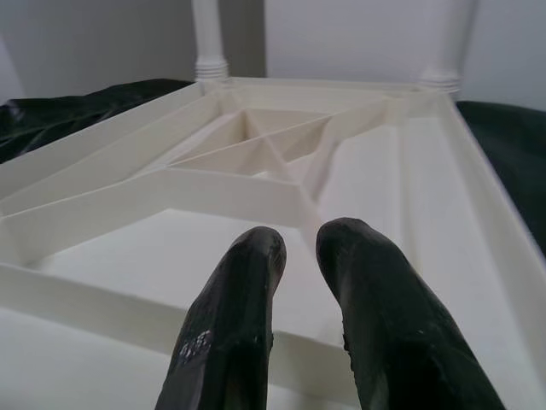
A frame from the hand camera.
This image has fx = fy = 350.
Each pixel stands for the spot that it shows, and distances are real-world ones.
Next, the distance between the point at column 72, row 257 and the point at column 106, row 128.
Estimated: 5.5 in.
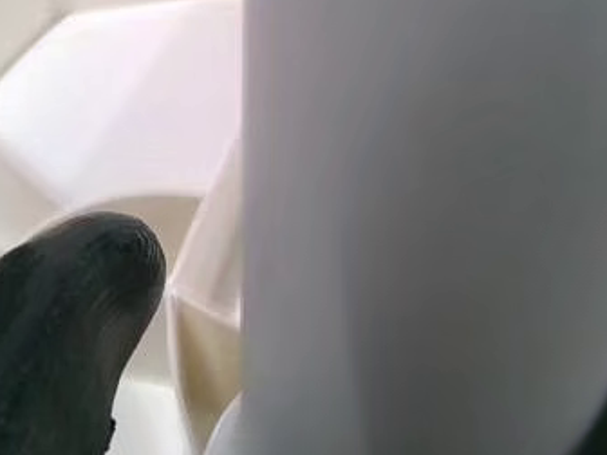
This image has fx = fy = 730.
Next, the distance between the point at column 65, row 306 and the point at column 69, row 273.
Estimated: 0.2 in.
